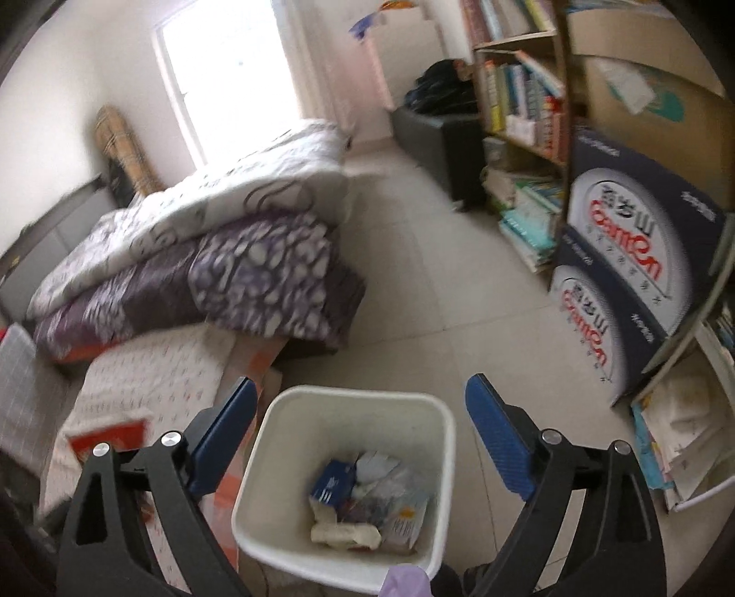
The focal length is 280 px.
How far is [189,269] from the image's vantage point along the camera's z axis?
507 millimetres

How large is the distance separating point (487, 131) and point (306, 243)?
0.80 m

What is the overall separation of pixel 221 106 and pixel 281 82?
0.60 meters

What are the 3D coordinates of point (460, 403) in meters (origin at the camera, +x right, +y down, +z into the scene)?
(0.206, 0.210, 0.546)

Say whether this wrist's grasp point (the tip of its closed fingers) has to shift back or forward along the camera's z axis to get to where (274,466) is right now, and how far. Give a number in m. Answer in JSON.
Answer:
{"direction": "forward", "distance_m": 0.184}

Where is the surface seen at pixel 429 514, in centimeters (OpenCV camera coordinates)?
(11.5, 35.8, 37.6)

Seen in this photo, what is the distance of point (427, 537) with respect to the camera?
13.53 inches

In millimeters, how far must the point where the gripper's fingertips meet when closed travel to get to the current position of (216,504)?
316

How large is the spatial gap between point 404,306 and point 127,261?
0.86m

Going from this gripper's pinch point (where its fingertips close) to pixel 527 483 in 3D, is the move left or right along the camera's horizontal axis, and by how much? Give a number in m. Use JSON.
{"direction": "right", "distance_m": 0.045}

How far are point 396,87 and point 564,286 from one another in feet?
5.38

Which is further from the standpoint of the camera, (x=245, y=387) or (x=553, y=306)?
(x=553, y=306)

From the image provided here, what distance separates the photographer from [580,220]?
0.46 meters

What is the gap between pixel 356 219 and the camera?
125.6cm

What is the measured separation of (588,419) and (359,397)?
0.51 meters

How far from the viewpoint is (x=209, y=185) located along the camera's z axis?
38.42 inches

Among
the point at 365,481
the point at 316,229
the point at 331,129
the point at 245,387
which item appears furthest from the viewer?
the point at 331,129

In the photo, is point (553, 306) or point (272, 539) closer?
point (272, 539)

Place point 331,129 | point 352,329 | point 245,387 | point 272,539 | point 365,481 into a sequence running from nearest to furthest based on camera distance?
point 245,387, point 272,539, point 365,481, point 352,329, point 331,129

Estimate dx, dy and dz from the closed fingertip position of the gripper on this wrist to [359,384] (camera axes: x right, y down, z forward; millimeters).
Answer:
(-6, 150, 516)

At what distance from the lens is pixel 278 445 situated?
1.079ft

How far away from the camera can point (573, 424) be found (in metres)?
0.42

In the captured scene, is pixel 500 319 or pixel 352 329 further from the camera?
pixel 352 329

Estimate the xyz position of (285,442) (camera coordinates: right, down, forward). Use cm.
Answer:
(-10.4, 18.7, 34.2)

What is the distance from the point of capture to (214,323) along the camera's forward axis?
524 mm

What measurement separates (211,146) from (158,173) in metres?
0.66

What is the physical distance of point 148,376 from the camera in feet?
1.37
